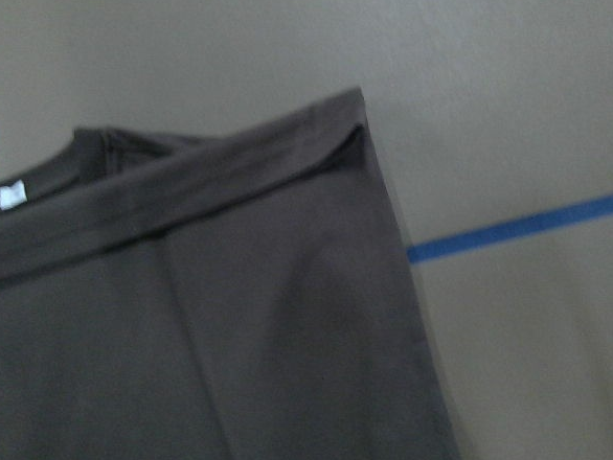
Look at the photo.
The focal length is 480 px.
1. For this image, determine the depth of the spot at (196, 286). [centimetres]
26.8 centimetres
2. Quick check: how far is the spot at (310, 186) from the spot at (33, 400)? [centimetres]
20.4 centimetres
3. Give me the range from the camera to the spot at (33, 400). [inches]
11.1 inches
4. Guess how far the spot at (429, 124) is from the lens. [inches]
10.0 inches
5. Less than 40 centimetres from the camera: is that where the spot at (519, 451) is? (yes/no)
yes
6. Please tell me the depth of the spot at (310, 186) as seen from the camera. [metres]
0.260 metres
